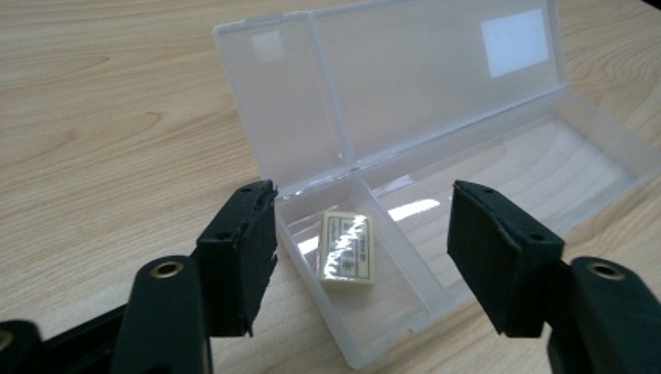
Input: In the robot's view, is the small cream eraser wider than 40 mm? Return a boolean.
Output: false
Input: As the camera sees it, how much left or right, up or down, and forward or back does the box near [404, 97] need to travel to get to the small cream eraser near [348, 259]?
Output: left 30 mm / down 76 mm / back 27 mm
